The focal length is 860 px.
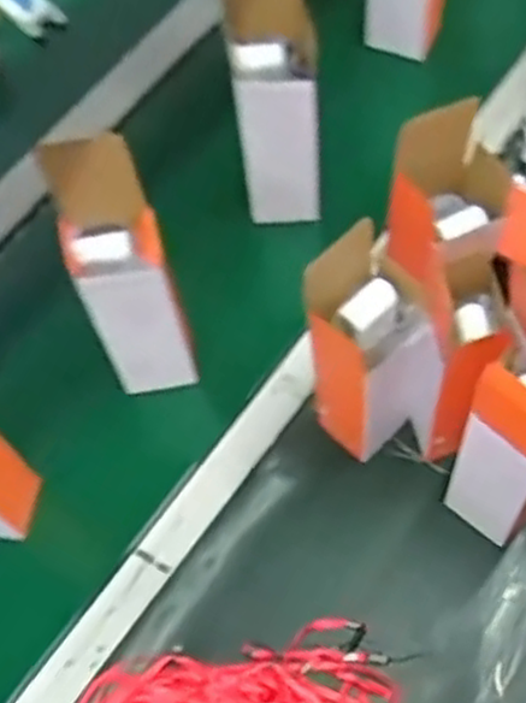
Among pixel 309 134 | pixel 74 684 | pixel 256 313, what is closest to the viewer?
pixel 74 684

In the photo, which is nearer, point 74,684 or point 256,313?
point 74,684

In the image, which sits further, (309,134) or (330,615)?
(309,134)

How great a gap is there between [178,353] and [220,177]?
19.6cm

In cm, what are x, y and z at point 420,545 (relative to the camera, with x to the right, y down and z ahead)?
(13.6, 16.7, 71.5)

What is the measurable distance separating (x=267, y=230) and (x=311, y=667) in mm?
432

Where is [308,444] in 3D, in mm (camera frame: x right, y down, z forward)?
(41, 85, 768)

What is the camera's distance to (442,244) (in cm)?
65.1

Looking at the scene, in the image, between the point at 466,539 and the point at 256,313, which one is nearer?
the point at 466,539

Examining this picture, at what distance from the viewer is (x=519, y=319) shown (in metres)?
0.60

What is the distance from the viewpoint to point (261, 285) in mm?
888

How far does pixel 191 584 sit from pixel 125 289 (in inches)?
9.72

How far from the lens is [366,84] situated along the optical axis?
1.03 m

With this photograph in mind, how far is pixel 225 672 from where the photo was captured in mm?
661

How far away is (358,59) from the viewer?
1015mm

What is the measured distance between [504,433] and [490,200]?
7.77 inches

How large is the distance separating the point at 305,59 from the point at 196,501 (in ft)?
1.24

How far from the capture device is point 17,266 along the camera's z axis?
892mm

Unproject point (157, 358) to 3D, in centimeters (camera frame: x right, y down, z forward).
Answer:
(-8.8, 0.9, 75.9)

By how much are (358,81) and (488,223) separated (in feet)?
1.39

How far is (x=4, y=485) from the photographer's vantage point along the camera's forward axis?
69.5 centimetres

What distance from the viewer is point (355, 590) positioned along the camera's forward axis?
69.6cm

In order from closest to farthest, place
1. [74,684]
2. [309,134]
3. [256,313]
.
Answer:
[74,684] < [309,134] < [256,313]
